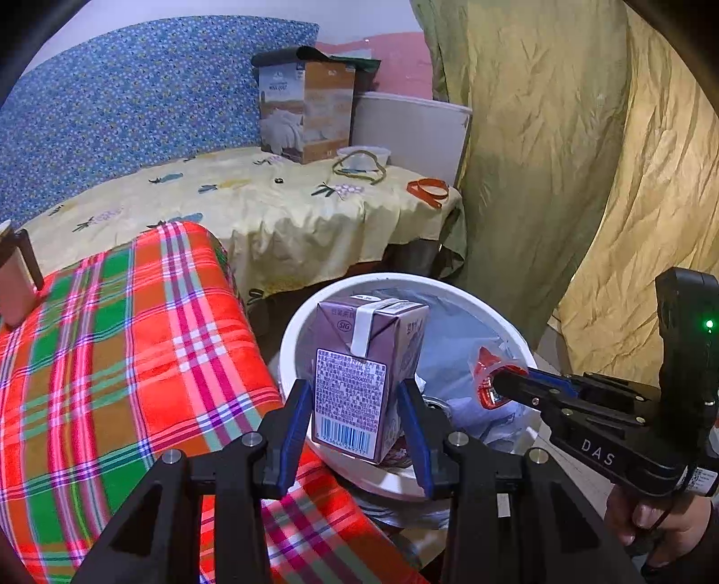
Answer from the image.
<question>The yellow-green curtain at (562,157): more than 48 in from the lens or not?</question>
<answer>No</answer>
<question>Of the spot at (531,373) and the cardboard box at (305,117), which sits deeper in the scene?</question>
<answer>The cardboard box at (305,117) is farther.</answer>
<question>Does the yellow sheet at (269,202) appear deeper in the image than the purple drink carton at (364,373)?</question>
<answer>Yes</answer>
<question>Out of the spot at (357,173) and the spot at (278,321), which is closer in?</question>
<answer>That's the spot at (278,321).</answer>
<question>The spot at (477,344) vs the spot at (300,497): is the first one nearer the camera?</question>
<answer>No</answer>
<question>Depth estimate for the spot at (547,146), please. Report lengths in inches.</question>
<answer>23.0 in from the camera.</answer>
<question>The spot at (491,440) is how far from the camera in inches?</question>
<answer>8.6 in from the camera.</answer>
